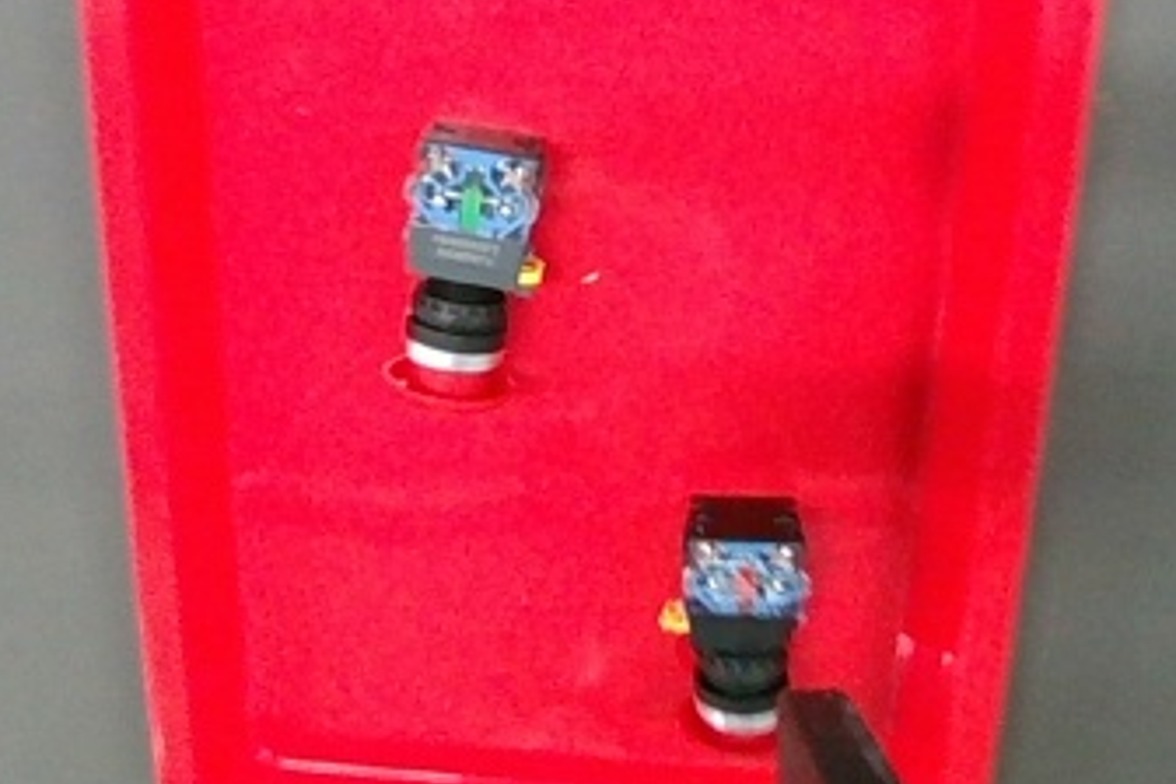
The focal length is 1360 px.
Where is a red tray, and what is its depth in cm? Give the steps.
Location: (799, 71)
Edge pixels: (120, 383), (1048, 383)
Apparent span = 1048 - 120 = 928 px
True span ≈ 26.3 cm
Depth = focal length * true span / apparent span = 1360 * 26.3 / 928 = 38.5 cm
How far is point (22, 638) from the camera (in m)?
0.459
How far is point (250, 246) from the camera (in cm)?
40.1
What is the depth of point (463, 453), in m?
0.414
